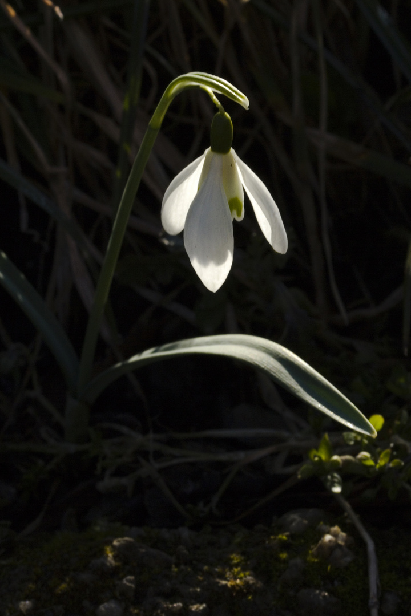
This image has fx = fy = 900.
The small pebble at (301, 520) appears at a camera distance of 18.2 centimetres.
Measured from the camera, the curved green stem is 17.8 centimetres away.
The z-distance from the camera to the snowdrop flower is 15.7 centimetres.
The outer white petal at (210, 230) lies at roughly 15.5 centimetres from the camera.
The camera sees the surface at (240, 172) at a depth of 16.5 centimetres.
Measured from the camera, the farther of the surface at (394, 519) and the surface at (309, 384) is the surface at (394, 519).
